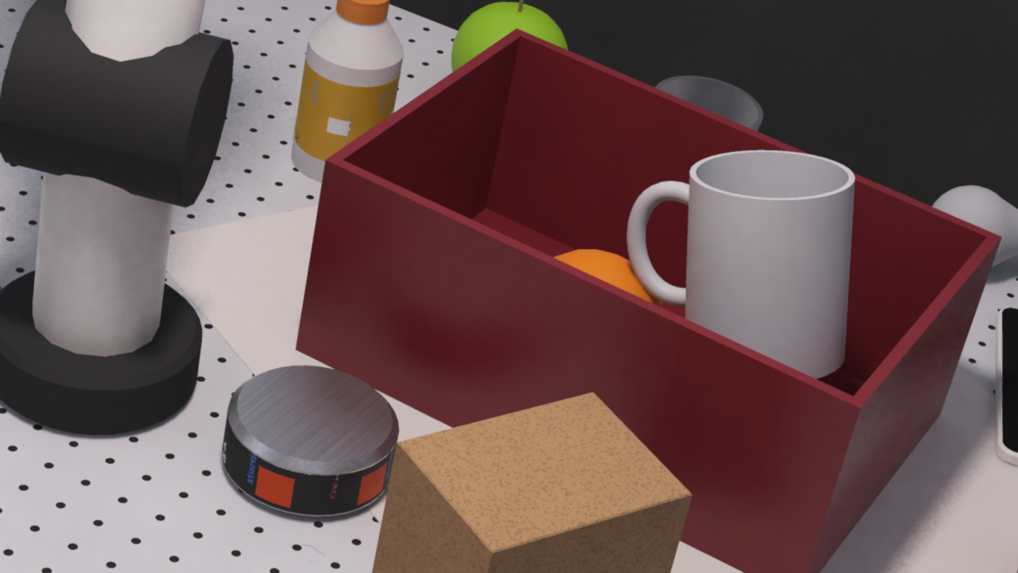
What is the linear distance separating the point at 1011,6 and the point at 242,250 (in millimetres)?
649

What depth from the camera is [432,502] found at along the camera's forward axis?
1.073 meters

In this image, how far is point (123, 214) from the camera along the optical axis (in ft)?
3.783

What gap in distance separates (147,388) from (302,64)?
0.403m

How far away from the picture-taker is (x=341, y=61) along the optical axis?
1388 mm

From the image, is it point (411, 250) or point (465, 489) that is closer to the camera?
point (465, 489)

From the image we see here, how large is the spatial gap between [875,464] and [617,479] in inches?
7.44

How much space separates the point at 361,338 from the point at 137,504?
162 millimetres

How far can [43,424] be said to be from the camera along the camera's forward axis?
119.6 cm

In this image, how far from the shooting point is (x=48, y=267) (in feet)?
3.876

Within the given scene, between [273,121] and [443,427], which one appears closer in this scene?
[443,427]

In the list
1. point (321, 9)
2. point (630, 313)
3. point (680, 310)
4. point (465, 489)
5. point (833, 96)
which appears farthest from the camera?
point (833, 96)

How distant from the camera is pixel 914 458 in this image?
1309mm

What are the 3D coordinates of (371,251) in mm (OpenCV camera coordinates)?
(-70, -18, 1235)

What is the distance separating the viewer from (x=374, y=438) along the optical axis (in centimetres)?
118.2

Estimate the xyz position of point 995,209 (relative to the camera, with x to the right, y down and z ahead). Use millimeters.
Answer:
(291, -46, 1448)

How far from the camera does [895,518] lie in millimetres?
1261

